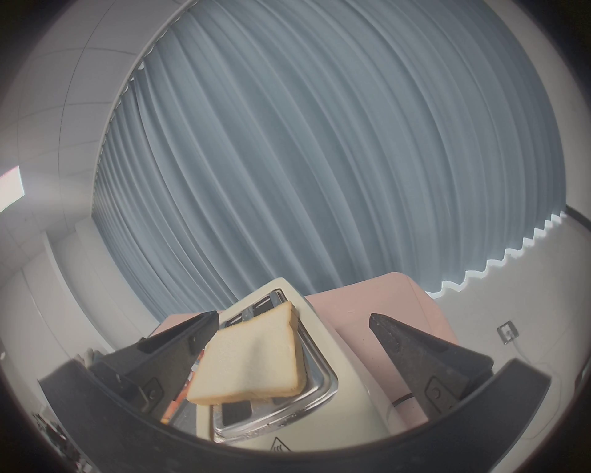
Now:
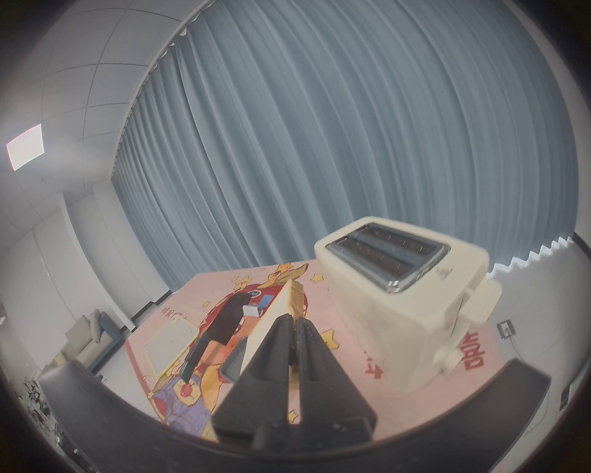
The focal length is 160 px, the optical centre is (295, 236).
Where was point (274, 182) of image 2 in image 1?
[235, 213]
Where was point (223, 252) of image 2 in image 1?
[202, 286]
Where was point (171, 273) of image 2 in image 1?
[159, 309]
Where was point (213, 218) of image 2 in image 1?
[186, 254]
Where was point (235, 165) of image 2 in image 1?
[196, 199]
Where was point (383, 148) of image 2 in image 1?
[342, 160]
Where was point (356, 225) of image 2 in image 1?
[261, 293]
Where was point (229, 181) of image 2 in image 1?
[194, 216]
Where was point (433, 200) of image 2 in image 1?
[407, 207]
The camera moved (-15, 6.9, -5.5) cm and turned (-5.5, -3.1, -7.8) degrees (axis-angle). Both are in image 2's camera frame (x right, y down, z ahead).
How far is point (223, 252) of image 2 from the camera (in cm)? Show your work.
Match in image 1: (202, 286)
Lens distortion: too large to triangulate
Estimated depth ≈ 150.1 cm
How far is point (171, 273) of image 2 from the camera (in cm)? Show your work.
Match in image 1: (159, 309)
Lens distortion: too large to triangulate
Estimated depth ≈ 237.5 cm
